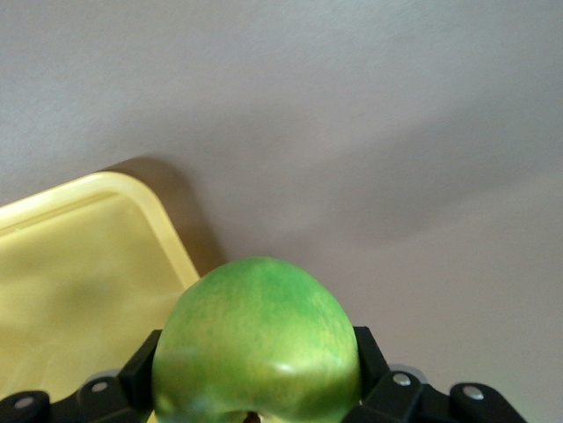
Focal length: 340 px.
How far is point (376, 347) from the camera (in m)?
0.130
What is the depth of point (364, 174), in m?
0.271
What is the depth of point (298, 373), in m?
0.108
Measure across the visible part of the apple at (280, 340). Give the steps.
Actual size ≈ 7.3 cm
Opposite edges: (159, 340), (355, 340)
Size in pixels = 355 − 159 = 196 px
